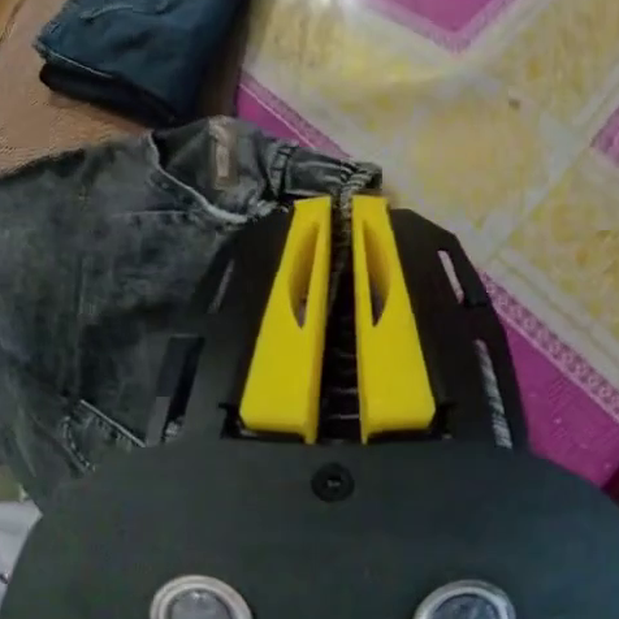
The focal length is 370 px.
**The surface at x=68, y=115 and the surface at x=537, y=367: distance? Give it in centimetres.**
47.4

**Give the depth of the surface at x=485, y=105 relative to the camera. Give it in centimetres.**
14.8

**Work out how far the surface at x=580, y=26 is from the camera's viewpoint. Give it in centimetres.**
11.8

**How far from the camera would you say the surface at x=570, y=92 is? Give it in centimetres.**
12.7

